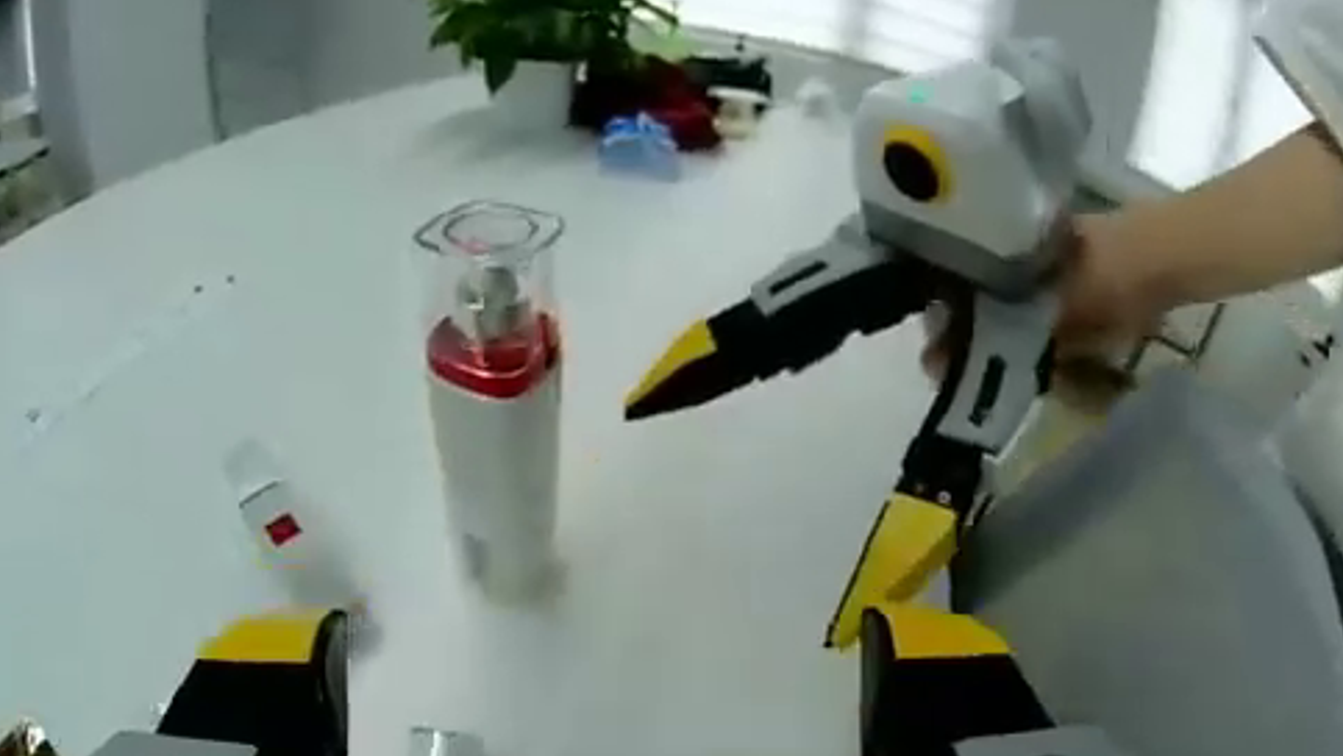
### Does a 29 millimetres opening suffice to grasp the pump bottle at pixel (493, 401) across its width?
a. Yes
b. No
b

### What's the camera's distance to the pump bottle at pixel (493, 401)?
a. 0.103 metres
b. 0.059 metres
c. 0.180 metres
c

